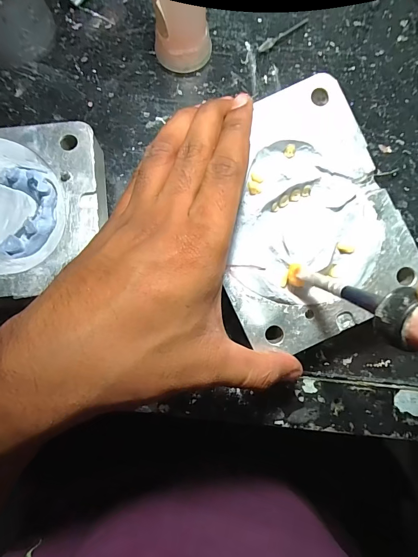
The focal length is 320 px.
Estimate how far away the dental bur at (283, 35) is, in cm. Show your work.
Opposite edges: (257, 52), (306, 18)
Physical size ≈ 4.8 cm
Size in pixels = √((306 − 257)² + (52 − 18)²) = 60 px
Distance from the camera = focal length × physical size / size in pixels = 320 × 4.8 / 60 = 25.6 cm
